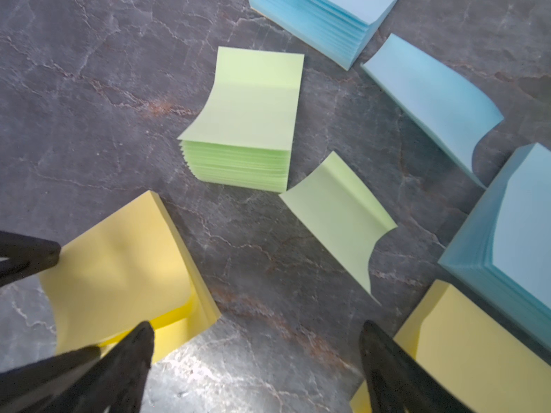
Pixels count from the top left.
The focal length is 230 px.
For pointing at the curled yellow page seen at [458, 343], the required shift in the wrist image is down.
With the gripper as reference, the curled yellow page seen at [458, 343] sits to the right.
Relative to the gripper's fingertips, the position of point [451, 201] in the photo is higher.
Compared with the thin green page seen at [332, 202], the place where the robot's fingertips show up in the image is lower.
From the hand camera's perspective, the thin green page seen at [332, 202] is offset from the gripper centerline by 2.9 centimetres up.
